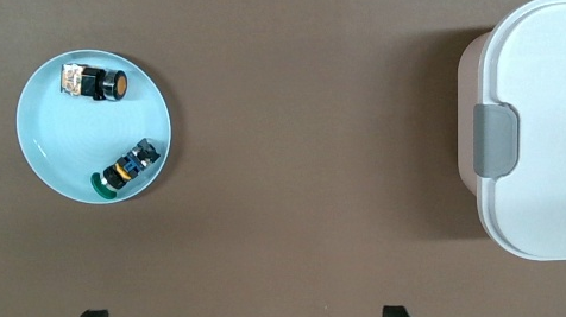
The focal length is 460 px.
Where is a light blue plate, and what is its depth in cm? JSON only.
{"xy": [73, 137], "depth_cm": 56.3}
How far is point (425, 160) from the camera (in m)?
0.560
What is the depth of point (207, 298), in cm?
60.0
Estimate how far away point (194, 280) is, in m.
0.596
